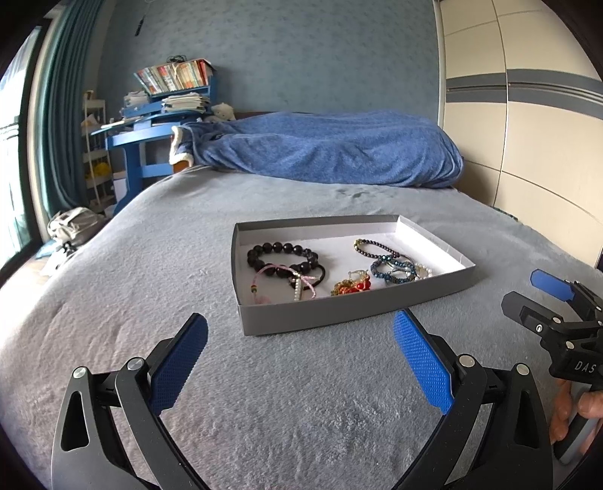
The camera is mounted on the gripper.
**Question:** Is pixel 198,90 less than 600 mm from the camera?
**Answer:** no

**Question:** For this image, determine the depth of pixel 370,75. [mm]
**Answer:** approx. 1418 mm

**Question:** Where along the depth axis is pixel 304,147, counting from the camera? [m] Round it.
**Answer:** approx. 0.94 m

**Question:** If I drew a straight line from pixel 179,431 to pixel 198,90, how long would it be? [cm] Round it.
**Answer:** approx. 180 cm

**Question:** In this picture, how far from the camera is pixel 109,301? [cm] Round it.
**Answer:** approx. 19 cm

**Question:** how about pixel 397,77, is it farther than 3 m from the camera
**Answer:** no

